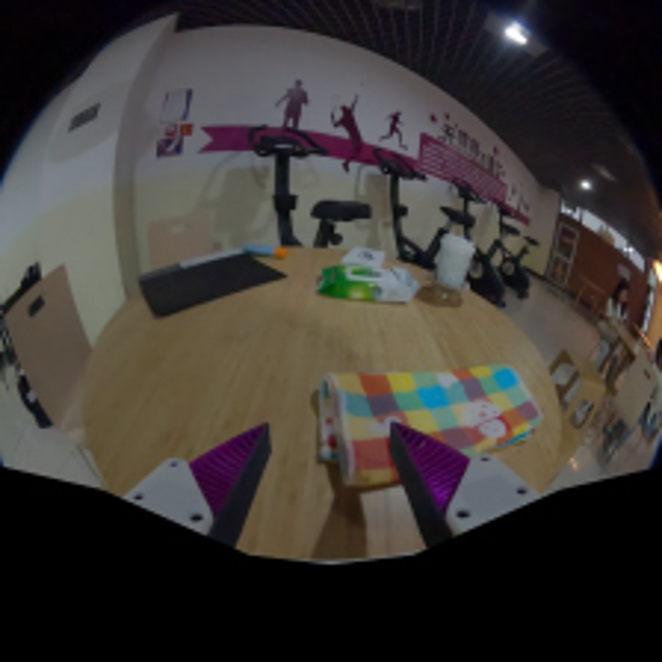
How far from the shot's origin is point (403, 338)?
16.69 inches

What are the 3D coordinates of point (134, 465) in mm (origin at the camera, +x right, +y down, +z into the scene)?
(-193, 133, 167)

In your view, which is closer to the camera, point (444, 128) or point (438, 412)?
point (438, 412)

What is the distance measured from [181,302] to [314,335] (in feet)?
0.898

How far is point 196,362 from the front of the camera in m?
0.315

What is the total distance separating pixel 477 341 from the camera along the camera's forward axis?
44.2cm

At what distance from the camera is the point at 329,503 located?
183 mm

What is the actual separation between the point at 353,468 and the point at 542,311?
14.647 ft

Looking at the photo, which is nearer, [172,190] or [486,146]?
[172,190]

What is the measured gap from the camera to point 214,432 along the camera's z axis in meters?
0.228

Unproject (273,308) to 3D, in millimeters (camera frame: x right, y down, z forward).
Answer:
(-106, -39, 464)

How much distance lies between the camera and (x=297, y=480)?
20.0 cm

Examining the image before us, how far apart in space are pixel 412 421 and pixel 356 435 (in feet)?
0.223

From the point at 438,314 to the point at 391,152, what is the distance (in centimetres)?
240.8

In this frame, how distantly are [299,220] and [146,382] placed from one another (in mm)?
2102

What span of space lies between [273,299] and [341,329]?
15.7 centimetres

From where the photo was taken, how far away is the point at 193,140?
1.265m

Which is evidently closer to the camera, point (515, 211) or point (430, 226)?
point (430, 226)

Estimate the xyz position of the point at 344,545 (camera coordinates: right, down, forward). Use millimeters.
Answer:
(10, 170, 149)

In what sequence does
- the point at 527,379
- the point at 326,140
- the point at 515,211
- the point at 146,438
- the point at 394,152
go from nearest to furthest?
the point at 146,438
the point at 527,379
the point at 326,140
the point at 394,152
the point at 515,211

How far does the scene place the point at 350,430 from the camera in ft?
0.759

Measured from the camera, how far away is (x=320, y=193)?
204.8 cm

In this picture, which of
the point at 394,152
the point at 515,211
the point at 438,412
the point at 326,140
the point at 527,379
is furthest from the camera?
the point at 515,211
